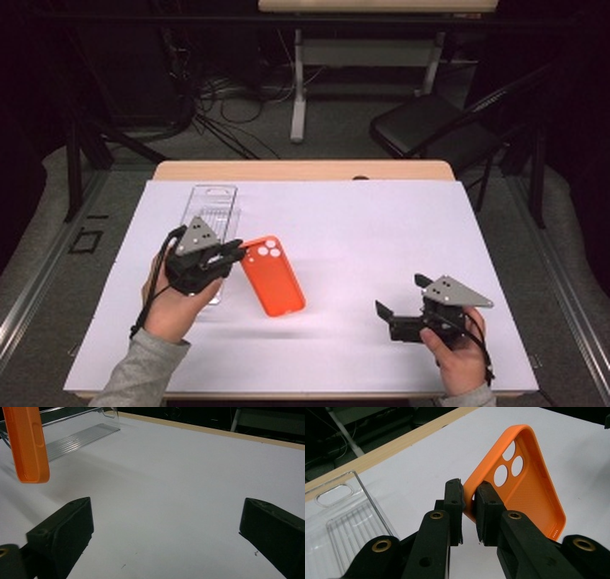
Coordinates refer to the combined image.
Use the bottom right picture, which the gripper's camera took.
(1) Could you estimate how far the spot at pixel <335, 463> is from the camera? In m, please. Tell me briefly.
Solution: The spot at pixel <335, 463> is at a depth of 1.409 m.
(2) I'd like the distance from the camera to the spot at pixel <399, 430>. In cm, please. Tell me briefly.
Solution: The spot at pixel <399, 430> sits 168.2 cm from the camera.
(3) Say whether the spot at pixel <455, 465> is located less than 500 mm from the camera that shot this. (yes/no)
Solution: yes
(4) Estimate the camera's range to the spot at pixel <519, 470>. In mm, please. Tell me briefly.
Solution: The distance between the lens and the spot at pixel <519, 470> is 333 mm.
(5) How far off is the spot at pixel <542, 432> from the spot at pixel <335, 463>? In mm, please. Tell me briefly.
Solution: distance from the spot at pixel <335, 463> to the spot at pixel <542, 432> is roughly 1668 mm
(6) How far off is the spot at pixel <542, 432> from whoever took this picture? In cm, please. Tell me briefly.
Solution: The range from the camera to the spot at pixel <542, 432> is 41.7 cm.
